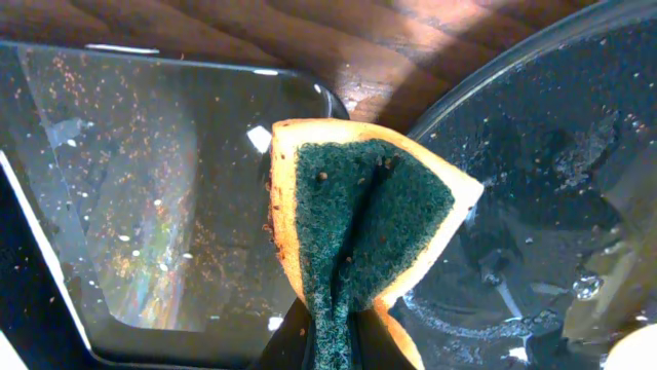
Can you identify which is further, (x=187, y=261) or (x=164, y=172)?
(x=187, y=261)

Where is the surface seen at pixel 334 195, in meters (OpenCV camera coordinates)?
(0.001, 0.002, 0.079)

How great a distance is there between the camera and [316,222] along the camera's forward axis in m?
0.079

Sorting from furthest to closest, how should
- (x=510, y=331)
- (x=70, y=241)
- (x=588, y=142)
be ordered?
(x=510, y=331), (x=70, y=241), (x=588, y=142)

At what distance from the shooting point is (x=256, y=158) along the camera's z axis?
0.588 ft

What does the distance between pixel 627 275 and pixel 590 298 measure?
27 millimetres

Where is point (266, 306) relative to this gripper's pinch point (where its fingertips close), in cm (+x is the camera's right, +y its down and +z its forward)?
(-4.6, 5.5, 14.8)

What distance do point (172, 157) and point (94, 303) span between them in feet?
0.480

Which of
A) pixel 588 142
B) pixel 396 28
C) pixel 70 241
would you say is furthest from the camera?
pixel 70 241

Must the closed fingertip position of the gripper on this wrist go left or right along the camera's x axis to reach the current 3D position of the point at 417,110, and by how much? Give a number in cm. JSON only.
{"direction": "right", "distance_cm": 4.4}

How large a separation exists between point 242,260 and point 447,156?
0.467 ft

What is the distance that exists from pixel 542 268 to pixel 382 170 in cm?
19.7

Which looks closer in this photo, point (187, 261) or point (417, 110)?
point (417, 110)

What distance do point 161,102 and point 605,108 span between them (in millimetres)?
217

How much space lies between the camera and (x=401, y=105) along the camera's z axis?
166 mm

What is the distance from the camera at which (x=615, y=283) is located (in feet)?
0.736

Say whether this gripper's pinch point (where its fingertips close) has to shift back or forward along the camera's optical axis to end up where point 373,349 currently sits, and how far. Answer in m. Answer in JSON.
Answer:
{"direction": "back", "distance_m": 0.035}

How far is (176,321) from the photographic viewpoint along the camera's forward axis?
25.0 centimetres

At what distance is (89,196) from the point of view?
19.2 centimetres

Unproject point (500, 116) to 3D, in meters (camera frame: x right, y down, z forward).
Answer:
(0.084, -0.034, 0.164)

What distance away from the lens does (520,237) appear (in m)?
0.205

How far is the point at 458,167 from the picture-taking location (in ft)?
0.587

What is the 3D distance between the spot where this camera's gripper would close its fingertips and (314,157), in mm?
44

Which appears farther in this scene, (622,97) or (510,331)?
(510,331)

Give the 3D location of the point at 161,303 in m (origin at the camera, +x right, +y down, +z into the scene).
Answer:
(-0.122, 0.086, 0.240)

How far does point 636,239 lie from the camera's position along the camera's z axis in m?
0.205

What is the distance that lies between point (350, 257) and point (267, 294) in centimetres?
17.4
